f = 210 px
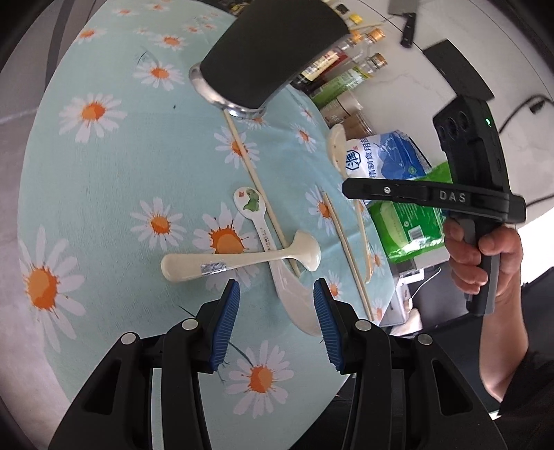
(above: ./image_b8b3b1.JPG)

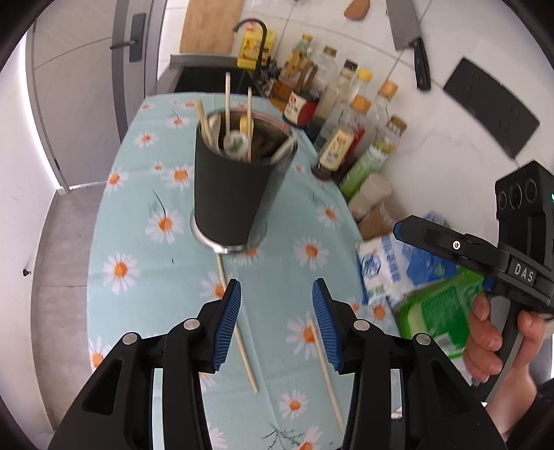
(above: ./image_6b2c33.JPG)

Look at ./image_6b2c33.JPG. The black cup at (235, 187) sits 20 centimeters from the camera.
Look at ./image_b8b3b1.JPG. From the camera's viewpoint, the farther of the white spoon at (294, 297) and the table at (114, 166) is the white spoon.
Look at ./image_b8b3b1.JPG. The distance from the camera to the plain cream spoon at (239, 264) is 15 centimeters.
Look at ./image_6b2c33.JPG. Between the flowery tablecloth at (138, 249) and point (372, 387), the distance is 31 centimeters.
